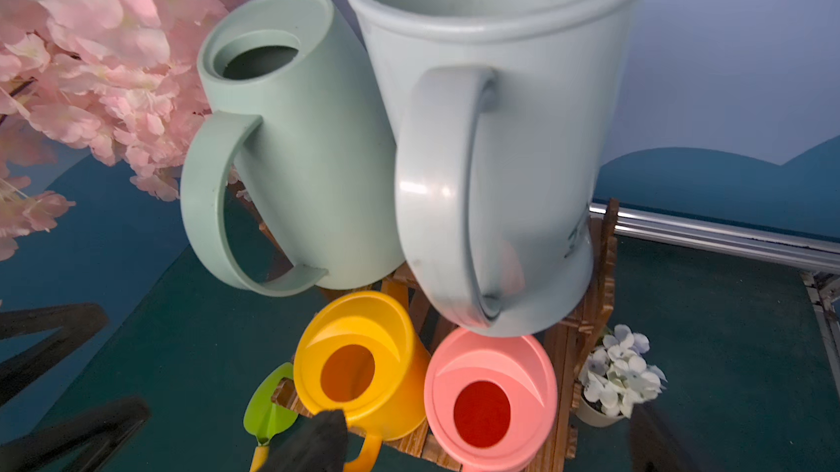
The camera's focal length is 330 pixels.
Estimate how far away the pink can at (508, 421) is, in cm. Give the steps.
Real size ≈ 8.4 cm
Edge pixels: (437, 440), (556, 410)
Size in pixels = √((556 − 437)² + (440 − 410)²) = 123 px
Depth = focal length × real size / size in pixels = 330 × 8.4 / 123 = 22.5 cm
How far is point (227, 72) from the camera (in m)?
0.192
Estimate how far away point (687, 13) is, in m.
0.334
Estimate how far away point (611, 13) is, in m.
0.100
